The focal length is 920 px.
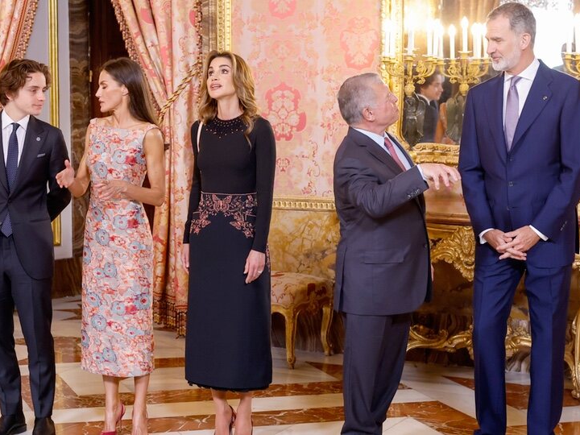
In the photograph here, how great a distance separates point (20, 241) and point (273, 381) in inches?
73.5

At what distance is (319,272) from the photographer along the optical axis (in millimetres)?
6105

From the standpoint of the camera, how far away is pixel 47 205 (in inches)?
163

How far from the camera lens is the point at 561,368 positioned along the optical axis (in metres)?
3.60

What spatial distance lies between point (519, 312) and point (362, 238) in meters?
2.51

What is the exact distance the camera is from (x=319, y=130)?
19.8ft

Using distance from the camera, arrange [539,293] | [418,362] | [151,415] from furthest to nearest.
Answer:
[418,362] > [151,415] > [539,293]

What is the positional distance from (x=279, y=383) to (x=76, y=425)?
4.20 feet

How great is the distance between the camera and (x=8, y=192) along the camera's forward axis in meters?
3.98

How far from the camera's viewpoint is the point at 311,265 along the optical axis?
6.13 metres

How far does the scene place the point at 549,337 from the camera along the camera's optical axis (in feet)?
11.6

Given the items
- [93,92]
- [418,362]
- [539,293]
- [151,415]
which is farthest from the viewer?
[93,92]

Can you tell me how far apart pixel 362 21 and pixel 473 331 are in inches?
108

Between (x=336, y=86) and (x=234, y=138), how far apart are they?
2.32 meters

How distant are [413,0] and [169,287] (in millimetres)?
2680

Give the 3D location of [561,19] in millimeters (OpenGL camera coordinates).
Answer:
(1557, 1136, -5288)

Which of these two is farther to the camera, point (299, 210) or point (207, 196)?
point (299, 210)

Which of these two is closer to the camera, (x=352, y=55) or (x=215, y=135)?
(x=215, y=135)

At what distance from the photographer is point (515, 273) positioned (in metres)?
3.64

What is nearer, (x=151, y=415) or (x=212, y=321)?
(x=212, y=321)

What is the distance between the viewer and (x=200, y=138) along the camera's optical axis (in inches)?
153

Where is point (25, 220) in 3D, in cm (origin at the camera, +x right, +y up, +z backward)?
(-114, -1, -398)

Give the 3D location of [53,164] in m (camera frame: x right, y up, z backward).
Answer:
(-1.04, 0.23, -4.07)
